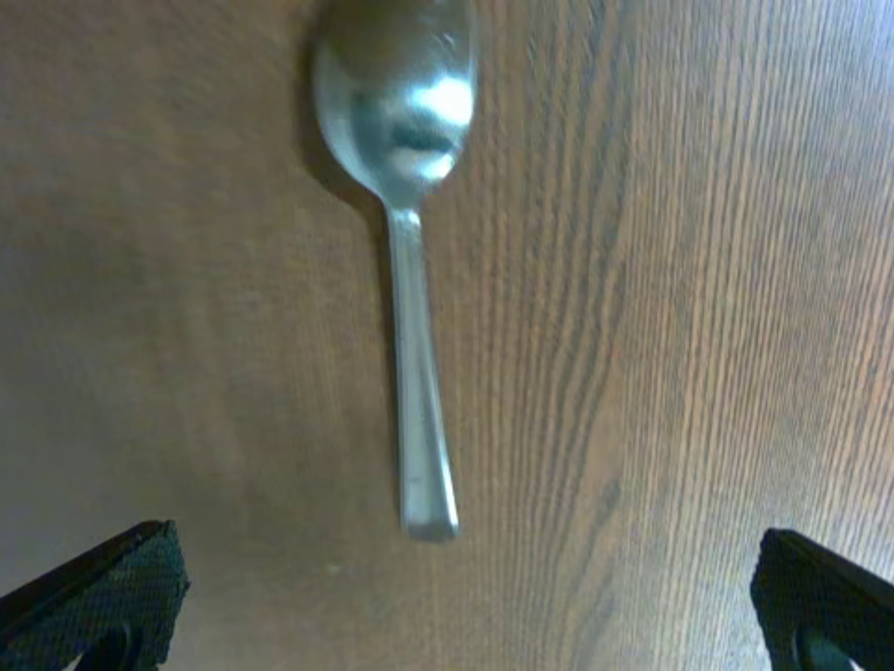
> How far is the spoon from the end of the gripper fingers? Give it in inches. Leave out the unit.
5.1
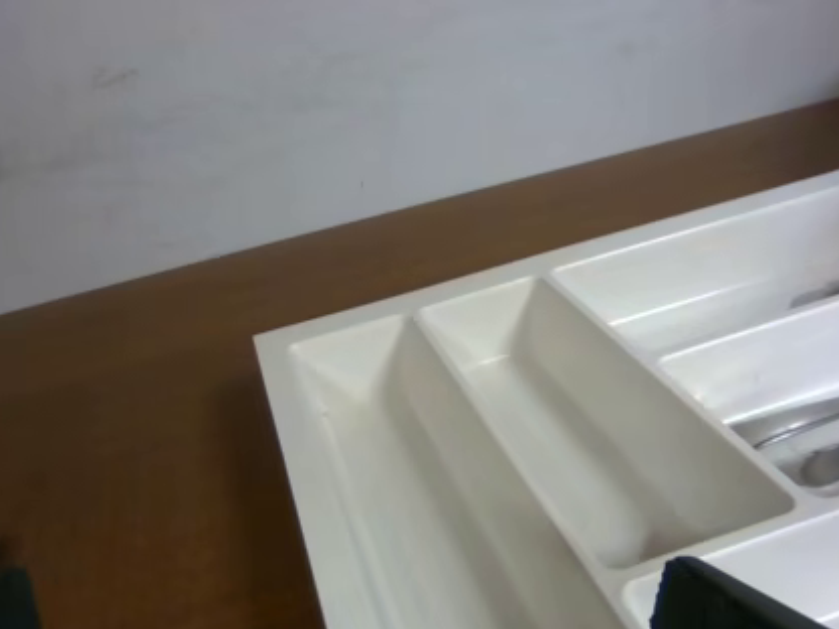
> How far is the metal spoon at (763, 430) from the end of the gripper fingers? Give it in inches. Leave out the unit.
11.8
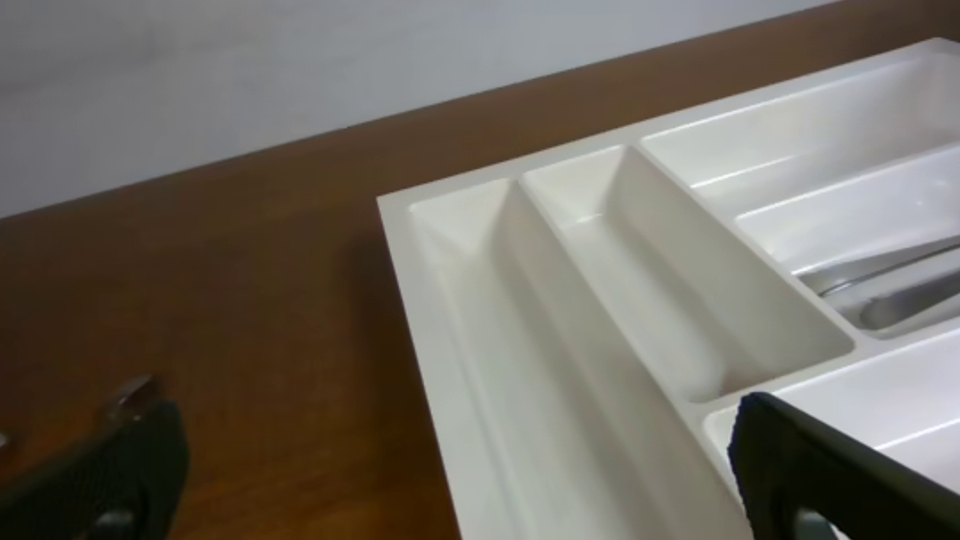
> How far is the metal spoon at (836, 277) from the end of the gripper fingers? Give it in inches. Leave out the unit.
11.9
